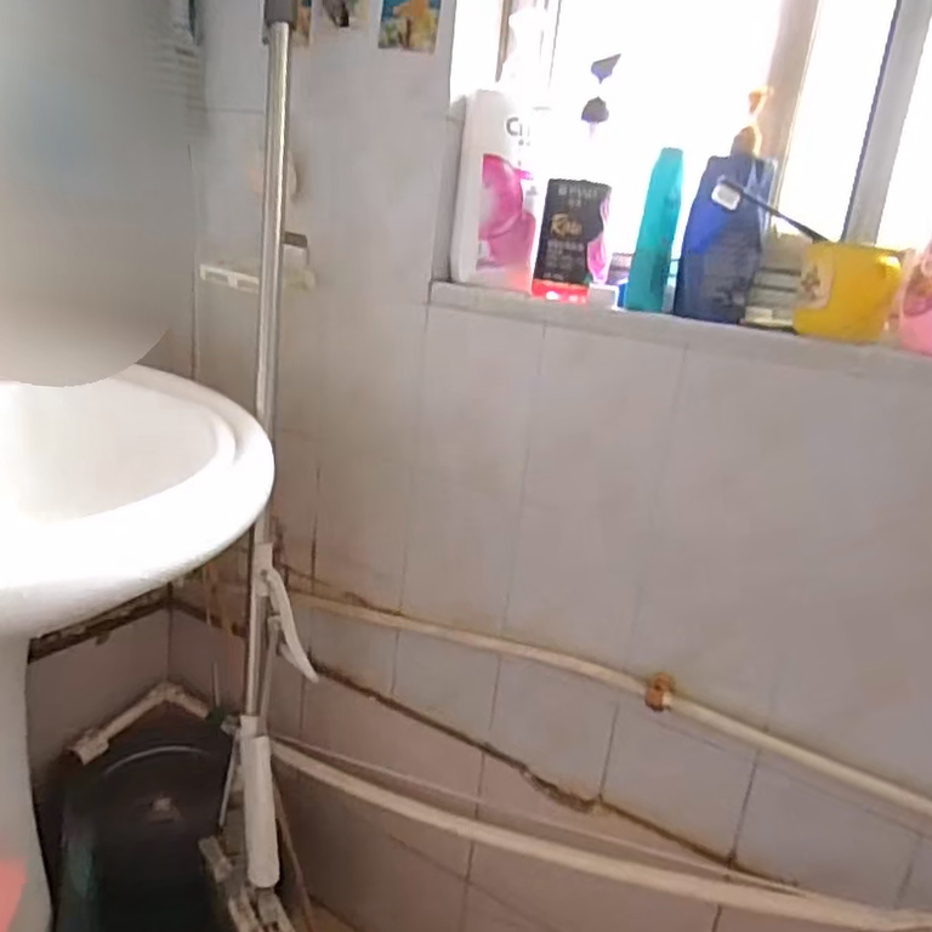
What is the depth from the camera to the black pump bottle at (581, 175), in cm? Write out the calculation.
Edges: (603, 57), (569, 297)
Actual size parallel to the image plane ≈ 25.3 cm
Size in the image = √((603 − 569)² + (297 − 57)²) = 242 px
Focal length ≈ 750 px
Depth = focal length × actual size / size in the image = 750 × 25.3 / 242 = 78.4 cm
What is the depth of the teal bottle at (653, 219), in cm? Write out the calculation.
Edges: (671, 147), (641, 311)
Actual size parallel to the image plane ≈ 17.0 cm
Size in the image = √((671 − 641)² + (311 − 147)²) = 167 px
Depth = focal length × actual size / size in the image = 750 × 17.0 / 167 = 76.3 cm
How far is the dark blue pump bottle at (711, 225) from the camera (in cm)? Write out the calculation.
Edges: (753, 91), (710, 322)
Actual size parallel to the image plane ≈ 22.9 cm
Size in the image = √((753 − 710)² + (322 − 91)²) = 235 px
Depth = focal length × actual size / size in the image = 750 × 22.9 / 235 = 73.1 cm
